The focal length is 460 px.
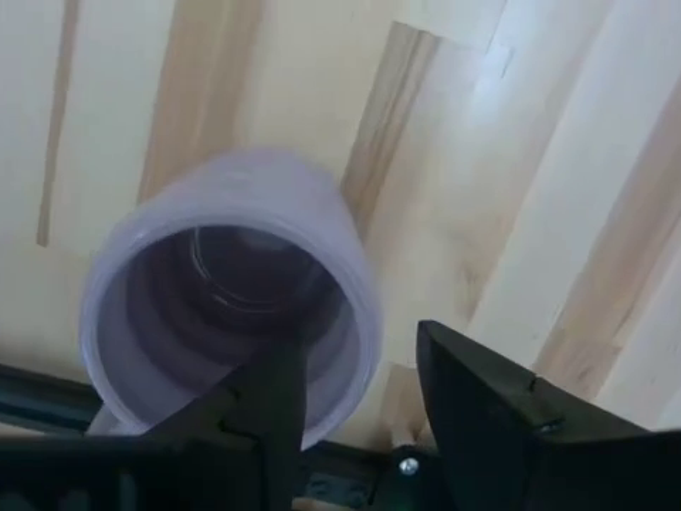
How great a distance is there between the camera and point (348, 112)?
207 millimetres

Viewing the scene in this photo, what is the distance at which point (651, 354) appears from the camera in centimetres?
25.6

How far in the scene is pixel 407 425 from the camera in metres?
0.261

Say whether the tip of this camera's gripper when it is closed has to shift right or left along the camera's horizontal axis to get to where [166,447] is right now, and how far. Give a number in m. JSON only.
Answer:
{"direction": "left", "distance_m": 0.019}

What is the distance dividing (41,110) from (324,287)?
0.495 feet

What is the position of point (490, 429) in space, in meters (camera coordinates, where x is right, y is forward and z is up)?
(0.023, 0.072, -0.027)

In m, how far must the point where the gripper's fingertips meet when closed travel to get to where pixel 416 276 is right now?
0.128

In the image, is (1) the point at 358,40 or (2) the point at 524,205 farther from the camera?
(2) the point at 524,205

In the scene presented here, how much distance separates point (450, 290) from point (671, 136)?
0.123m

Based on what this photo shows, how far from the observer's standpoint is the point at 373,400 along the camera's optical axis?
0.255 metres

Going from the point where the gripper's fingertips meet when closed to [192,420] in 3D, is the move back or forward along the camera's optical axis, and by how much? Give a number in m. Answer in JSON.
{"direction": "back", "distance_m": 0.049}

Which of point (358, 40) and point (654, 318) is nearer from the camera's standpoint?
point (358, 40)

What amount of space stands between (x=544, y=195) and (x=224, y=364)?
0.544 feet

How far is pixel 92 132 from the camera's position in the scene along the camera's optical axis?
0.202m

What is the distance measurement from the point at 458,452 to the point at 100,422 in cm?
20.7

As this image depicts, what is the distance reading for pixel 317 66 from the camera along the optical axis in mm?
200

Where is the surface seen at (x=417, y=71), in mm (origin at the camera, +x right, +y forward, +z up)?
(34, 204, 80)

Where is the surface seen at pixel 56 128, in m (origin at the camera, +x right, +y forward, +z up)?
(-0.128, 0.200, 0.057)

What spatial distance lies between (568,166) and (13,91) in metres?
0.254

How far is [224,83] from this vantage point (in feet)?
0.654

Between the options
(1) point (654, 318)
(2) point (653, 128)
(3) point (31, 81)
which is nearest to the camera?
(3) point (31, 81)

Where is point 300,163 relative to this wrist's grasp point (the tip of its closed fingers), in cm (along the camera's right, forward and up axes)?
(-2.4, 9.8, 6.0)

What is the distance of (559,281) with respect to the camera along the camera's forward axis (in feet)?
0.785

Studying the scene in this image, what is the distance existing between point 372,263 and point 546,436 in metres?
0.173

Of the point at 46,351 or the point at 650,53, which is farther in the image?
the point at 46,351

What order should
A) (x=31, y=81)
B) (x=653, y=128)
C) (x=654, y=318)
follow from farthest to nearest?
1. (x=654, y=318)
2. (x=653, y=128)
3. (x=31, y=81)

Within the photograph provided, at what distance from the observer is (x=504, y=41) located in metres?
0.202
